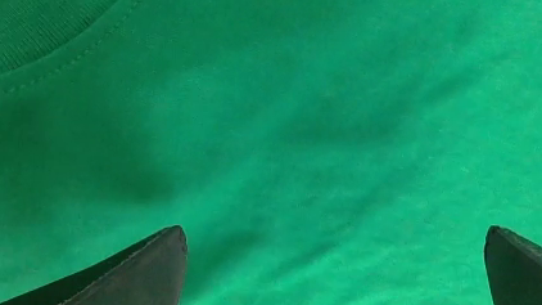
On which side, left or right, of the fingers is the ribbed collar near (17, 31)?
For the ribbed collar near (17, 31), it's left.
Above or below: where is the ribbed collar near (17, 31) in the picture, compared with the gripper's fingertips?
The ribbed collar near (17, 31) appears above the gripper's fingertips in the picture.
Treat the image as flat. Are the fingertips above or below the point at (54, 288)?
The fingertips appear above the point at (54, 288) in the image.
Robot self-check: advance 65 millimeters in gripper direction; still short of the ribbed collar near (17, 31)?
no
